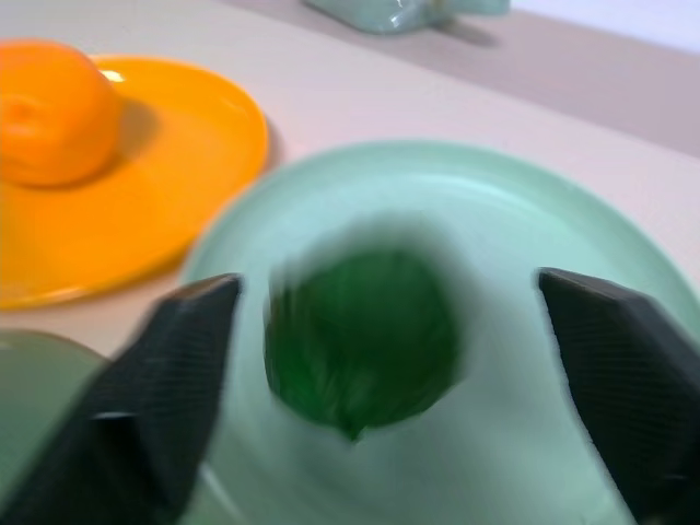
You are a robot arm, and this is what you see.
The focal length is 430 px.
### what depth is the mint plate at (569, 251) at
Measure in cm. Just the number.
19.2

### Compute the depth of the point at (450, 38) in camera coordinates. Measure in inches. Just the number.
15.0

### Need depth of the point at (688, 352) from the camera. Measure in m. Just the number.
0.064

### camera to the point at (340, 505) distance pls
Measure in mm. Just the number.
121

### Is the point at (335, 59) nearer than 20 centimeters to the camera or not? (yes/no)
No.

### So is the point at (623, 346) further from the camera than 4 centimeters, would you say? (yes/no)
Yes.

